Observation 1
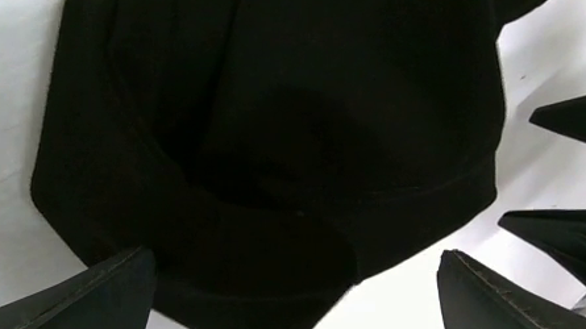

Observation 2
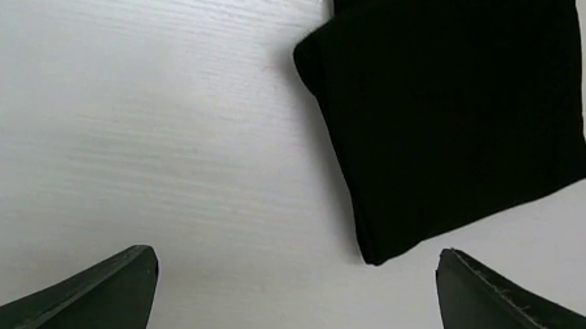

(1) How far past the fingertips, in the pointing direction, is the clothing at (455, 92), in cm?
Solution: Roughly 16.0 centimeters ahead of the tips.
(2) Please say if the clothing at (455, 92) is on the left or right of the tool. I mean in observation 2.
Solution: Right, no doubt.
